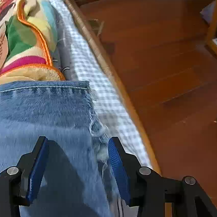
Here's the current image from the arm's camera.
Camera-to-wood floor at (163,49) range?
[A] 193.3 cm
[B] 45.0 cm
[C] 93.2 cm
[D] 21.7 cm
C
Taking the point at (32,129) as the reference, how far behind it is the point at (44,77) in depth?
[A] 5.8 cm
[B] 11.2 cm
A
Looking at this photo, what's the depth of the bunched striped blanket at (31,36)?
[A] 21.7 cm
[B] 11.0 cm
A
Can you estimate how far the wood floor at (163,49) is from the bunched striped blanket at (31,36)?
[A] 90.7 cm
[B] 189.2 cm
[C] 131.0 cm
A
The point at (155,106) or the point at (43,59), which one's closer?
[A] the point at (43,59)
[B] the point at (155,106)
A
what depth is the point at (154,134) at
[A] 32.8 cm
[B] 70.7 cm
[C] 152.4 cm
B
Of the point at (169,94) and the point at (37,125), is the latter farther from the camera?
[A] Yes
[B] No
B
